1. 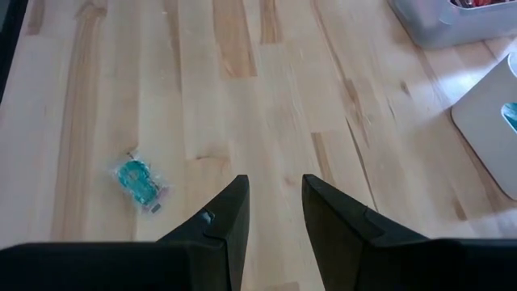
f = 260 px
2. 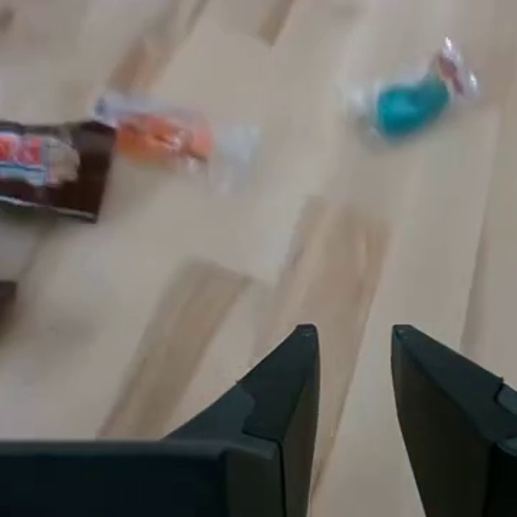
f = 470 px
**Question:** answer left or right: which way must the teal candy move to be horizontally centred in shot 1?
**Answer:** right

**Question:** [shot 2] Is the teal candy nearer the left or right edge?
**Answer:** right

